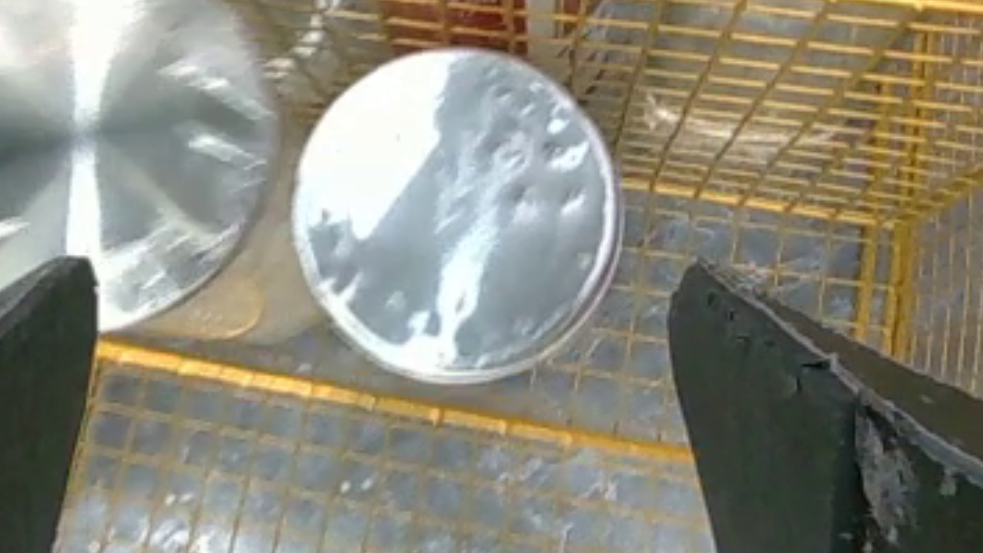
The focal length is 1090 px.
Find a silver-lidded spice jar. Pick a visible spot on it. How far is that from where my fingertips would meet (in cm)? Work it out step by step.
Where the fingertips would meet: at (378, 287), depth: about 14.9 cm
Silver-lidded spice jar: at (459, 195), depth: about 18.7 cm
Ahead = object depth - fingertip depth = 18.7 - 14.9 = 3.8 cm
Right of the fingertips: about 1.3 cm
Down from the fingertips: about -1.1 cm
Total distance = sqrt(ahead^2 + right^2 + down^2) = sqrt(3.8^2 + 1.3^2 + (-1.1)^2) = 4.2 cm
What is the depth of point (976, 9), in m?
0.168
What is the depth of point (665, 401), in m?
0.353
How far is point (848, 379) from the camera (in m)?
0.099
